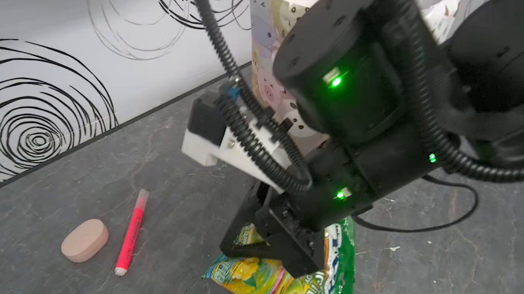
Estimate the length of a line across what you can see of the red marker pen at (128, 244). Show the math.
Real size ≈ 13.2 cm
Edges: (119, 275), (146, 190)
Size in pixels = sqrt((146 - 119)^2 + (275 - 190)^2) = 89 px
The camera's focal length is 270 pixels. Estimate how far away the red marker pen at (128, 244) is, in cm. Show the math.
Distance from the camera = focal length * real size / size in pixels = 270 * 13.2 / 89 = 40.0 cm
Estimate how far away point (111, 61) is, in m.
0.537
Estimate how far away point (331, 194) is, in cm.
19.2
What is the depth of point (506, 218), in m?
0.425
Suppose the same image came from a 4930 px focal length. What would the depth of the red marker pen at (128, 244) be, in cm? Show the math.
Distance from the camera = focal length * real size / size in pixels = 4930 * 13.2 / 89 = 731.2 cm
